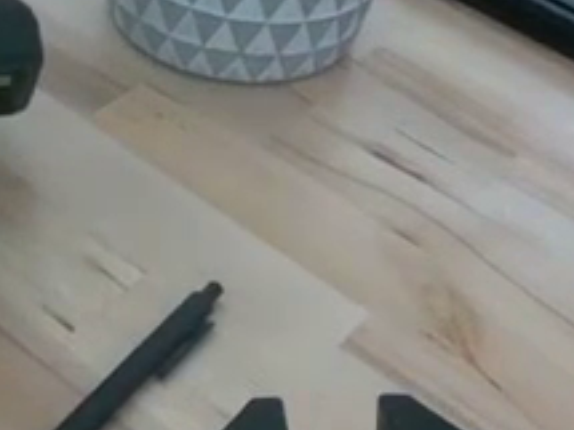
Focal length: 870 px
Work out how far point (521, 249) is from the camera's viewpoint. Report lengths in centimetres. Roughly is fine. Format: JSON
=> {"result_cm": 36}
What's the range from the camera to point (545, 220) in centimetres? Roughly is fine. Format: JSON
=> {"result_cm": 38}
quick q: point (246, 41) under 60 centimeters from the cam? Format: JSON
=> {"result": true}
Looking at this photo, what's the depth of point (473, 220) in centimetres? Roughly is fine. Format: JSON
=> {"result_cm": 37}
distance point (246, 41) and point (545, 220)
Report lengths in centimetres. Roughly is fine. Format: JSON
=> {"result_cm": 15}
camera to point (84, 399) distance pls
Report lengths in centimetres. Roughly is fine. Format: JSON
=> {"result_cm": 28}
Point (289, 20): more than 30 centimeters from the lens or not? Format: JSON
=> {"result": true}
